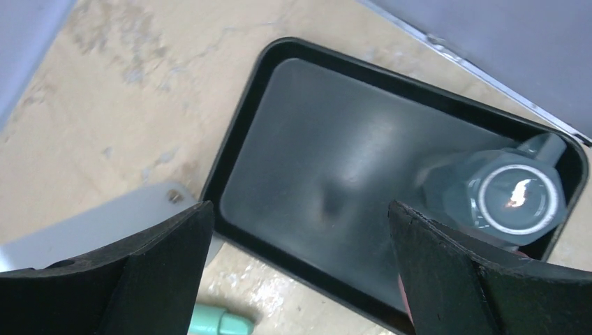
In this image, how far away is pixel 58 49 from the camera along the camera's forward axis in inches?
17.17

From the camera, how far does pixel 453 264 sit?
0.276 ft

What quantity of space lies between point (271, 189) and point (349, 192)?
9.0cm

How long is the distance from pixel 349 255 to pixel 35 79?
0.516m

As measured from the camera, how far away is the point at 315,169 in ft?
1.132

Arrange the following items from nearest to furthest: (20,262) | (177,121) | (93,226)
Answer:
(20,262)
(93,226)
(177,121)

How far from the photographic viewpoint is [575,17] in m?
0.229

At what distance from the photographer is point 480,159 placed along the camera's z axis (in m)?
0.217

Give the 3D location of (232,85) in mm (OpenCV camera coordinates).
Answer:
(-84, -106, 372)

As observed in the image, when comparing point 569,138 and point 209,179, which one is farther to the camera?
point 209,179

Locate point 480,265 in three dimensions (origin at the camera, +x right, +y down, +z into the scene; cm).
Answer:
(4.3, 2.3, 7.2)

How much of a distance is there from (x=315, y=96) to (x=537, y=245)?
26.6cm

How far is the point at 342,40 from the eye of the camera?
13.47 inches

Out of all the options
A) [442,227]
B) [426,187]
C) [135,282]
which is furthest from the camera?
[426,187]

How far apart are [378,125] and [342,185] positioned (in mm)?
77

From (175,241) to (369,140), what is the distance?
0.866ft

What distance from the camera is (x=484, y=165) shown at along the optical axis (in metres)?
0.210

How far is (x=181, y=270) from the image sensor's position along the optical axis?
10.7 cm

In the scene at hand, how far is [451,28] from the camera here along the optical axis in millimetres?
332

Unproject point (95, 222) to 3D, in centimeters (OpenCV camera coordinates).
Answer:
(-17.5, 4.3, 25.6)

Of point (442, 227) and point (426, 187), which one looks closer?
point (442, 227)

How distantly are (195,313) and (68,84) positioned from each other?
36.8cm

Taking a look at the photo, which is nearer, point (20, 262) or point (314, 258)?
point (20, 262)
